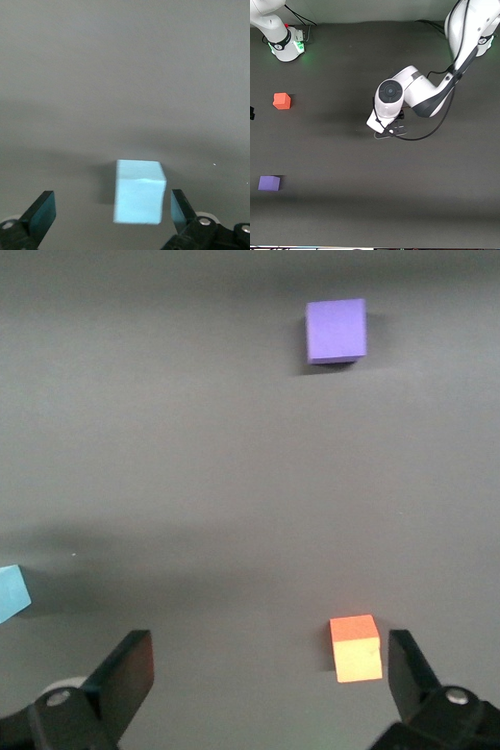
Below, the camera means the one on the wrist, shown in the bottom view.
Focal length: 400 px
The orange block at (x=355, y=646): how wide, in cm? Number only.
6.4
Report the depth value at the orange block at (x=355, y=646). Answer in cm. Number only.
53.7
